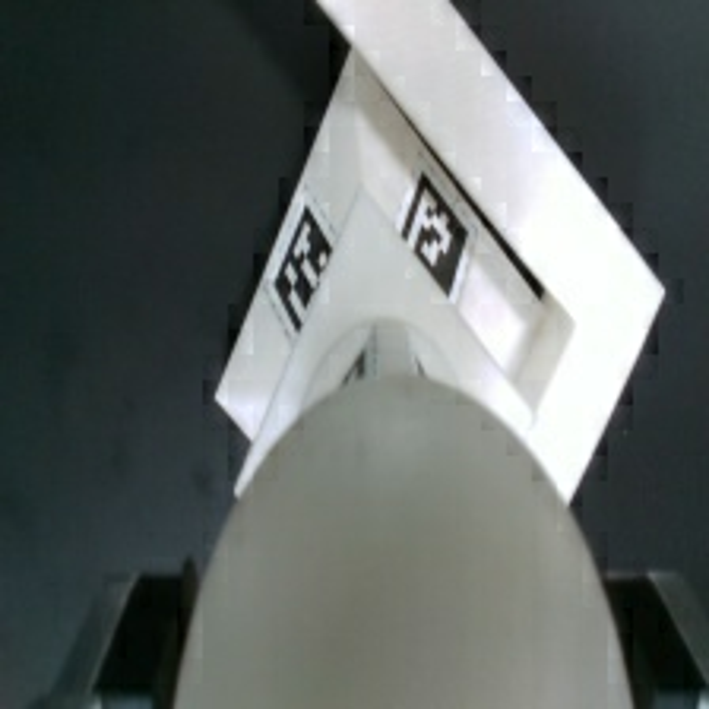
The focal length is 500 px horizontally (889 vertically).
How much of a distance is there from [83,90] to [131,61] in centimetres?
1.8

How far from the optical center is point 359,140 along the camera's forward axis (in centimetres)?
16.5

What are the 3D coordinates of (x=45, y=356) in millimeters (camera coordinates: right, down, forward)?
(-121, 2, 193)

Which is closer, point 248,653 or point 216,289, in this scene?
point 248,653

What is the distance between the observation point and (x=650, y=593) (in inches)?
3.47

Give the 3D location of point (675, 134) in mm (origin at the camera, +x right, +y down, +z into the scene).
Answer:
(113, -43, 179)

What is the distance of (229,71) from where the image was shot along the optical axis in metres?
0.177

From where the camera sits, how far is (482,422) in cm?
6.8

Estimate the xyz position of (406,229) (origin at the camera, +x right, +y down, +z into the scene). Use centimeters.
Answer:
(1.6, -2.2, 16.6)

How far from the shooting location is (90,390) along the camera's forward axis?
19.5cm

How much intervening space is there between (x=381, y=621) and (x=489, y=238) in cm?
12.6

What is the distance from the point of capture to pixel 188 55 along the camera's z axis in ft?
0.581

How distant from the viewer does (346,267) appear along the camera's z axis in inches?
4.78

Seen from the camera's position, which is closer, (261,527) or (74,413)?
(261,527)

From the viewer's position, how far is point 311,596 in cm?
6.1

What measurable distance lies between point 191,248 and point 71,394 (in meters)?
0.059

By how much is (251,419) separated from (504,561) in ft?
0.443

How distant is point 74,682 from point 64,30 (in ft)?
0.482

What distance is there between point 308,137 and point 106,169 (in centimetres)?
7.4

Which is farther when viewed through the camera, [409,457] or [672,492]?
[672,492]

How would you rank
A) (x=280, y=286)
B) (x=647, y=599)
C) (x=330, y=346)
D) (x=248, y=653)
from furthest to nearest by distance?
(x=280, y=286)
(x=330, y=346)
(x=647, y=599)
(x=248, y=653)

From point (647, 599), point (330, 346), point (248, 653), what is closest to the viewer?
point (248, 653)

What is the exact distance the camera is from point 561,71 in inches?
6.96
